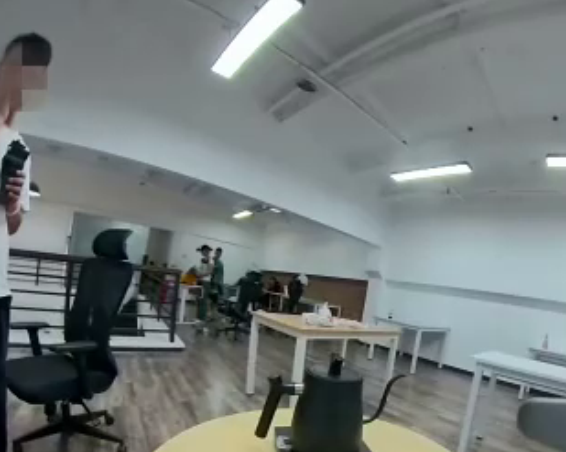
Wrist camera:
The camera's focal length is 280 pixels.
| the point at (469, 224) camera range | 13 feet |
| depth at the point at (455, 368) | 12 feet |
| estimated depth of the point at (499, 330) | 10 feet |
